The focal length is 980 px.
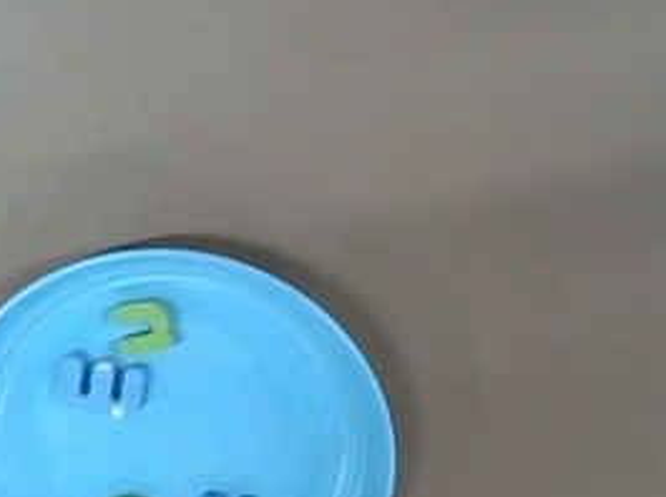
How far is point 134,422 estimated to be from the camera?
445 millimetres

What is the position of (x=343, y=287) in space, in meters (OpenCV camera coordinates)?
(0.005, 0.018, 0.441)

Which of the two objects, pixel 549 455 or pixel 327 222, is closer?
pixel 327 222

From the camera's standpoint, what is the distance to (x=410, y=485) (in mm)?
464

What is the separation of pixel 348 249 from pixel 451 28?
10.5cm

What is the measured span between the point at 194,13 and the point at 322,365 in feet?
0.53

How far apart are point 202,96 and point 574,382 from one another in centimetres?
21.5

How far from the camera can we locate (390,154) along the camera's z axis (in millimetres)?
429

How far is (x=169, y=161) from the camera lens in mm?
425

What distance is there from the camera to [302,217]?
0.43m

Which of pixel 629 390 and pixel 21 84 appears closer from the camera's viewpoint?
pixel 21 84

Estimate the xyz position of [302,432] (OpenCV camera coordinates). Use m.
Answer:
(-0.014, 0.086, 0.450)

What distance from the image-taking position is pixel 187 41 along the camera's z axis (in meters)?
0.41

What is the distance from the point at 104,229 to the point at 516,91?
0.620ft

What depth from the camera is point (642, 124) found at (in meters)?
0.43

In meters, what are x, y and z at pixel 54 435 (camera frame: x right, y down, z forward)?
(-0.128, 0.086, 0.444)

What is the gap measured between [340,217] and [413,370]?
0.08m

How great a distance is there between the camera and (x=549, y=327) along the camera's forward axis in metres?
0.45

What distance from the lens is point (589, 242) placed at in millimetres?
442

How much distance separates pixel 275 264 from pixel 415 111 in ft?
0.30
